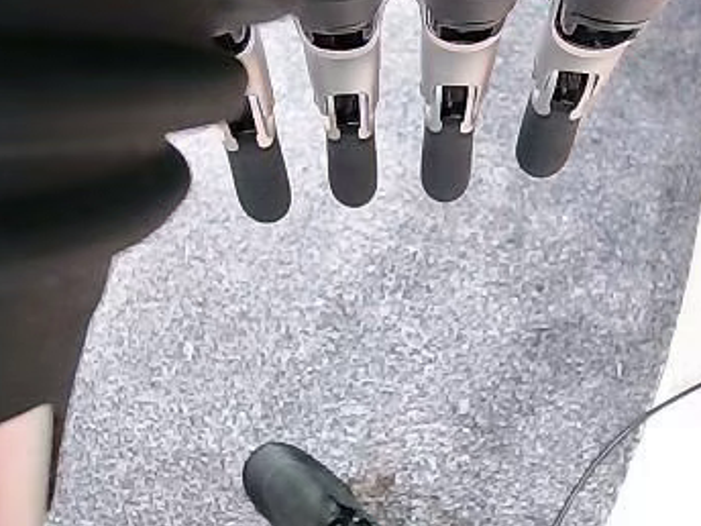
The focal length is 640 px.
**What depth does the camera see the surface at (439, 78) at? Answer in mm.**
172 mm

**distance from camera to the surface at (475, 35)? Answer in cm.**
15.6 cm

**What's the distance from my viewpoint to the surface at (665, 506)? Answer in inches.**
23.2 in

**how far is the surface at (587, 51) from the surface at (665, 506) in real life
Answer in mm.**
579 mm

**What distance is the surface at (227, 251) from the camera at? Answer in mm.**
688 mm

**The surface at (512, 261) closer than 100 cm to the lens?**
yes

